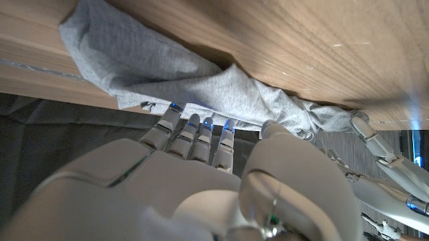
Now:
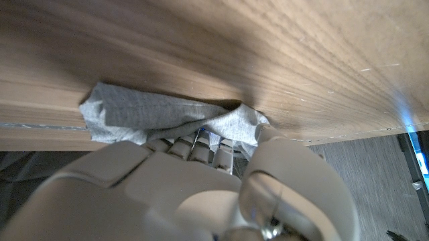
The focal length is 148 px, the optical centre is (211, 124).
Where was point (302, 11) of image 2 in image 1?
out of view
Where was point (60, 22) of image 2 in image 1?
out of view
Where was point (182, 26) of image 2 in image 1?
out of view
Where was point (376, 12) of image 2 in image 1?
out of view
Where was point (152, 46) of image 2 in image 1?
out of view
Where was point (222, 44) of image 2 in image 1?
out of view
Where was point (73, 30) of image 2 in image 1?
out of view
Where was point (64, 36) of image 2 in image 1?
out of view
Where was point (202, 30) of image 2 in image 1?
out of view
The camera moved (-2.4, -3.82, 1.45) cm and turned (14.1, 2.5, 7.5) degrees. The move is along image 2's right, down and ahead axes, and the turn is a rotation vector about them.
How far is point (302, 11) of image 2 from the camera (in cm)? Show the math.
Match in image 1: out of view, so can't triangulate
Depth ≈ 6.6 cm
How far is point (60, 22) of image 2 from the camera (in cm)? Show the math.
Match in image 1: out of view, so can't triangulate
Depth ≈ 6.1 cm
